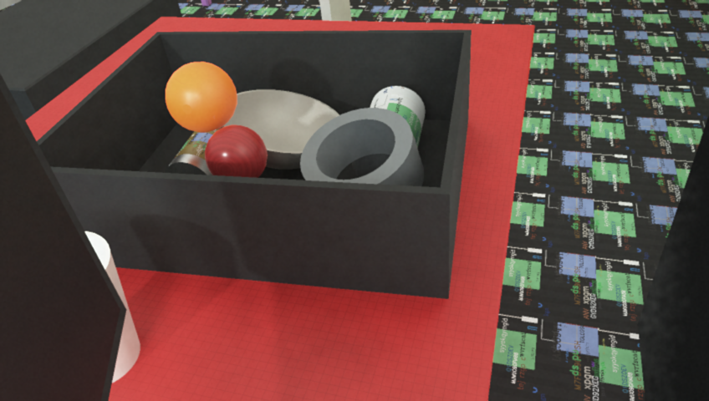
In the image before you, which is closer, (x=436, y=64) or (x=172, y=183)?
(x=172, y=183)

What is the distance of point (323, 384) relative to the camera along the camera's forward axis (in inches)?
17.96

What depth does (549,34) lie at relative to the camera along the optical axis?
2.49m

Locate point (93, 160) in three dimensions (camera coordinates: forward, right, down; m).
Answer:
(0.627, -0.285, -0.043)

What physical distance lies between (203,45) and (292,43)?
0.12 metres

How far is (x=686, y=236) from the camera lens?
1.01 metres

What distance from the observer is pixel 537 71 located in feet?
7.39

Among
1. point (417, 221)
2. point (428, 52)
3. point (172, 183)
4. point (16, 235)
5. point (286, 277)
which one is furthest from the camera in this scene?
point (428, 52)

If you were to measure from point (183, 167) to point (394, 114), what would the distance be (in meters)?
0.24

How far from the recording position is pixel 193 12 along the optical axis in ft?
10.25

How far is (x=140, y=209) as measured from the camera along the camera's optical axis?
519 millimetres

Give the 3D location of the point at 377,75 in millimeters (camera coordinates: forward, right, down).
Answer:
(712, 28, -155)

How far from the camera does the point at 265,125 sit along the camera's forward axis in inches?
28.12

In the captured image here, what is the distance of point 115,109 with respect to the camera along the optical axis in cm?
66.0

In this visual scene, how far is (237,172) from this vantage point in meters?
0.56

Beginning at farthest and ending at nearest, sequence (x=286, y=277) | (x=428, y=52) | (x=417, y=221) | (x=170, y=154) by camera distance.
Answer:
(x=170, y=154), (x=428, y=52), (x=286, y=277), (x=417, y=221)

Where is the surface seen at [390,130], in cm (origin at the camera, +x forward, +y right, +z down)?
(53.7, 3.3, -6.5)

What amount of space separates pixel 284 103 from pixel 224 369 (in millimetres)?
360

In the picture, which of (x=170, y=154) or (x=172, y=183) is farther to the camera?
(x=170, y=154)

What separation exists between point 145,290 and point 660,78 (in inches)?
83.68

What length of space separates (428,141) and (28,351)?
505 millimetres

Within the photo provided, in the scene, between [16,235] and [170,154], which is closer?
[16,235]

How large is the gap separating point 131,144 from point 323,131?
0.907 ft
